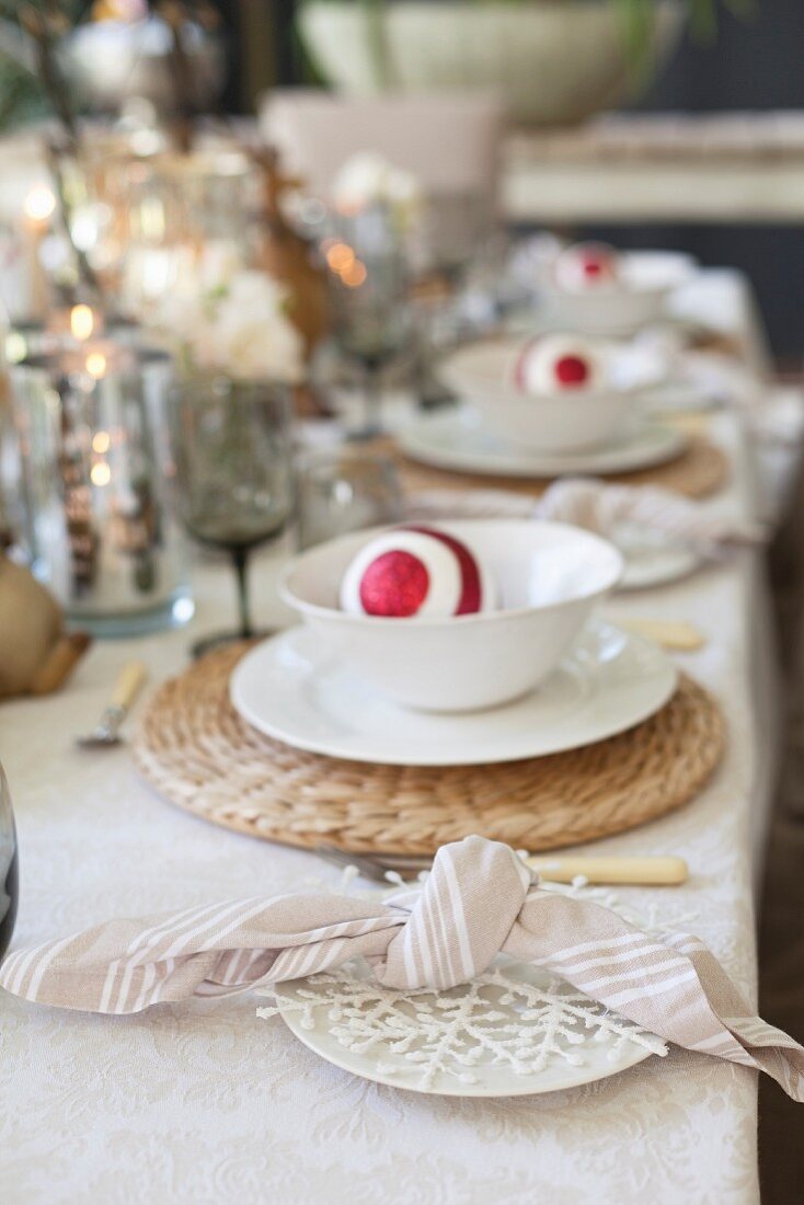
How far does the camera sit from the striped linen napkin @ (x=597, y=511) (m)? Just the number.
1.65
the camera and the white dinner plate @ (x=408, y=735) more than 2 metres apart? Yes or no?
No
The woven rattan placemat @ (x=414, y=794) and the mercury glass candle holder @ (x=100, y=484): how much farther off is the second one (m)? Just the number.
0.30
Estimate the camera's range to the white bowl @ (x=464, y=642). [m] Just the number.
1.29
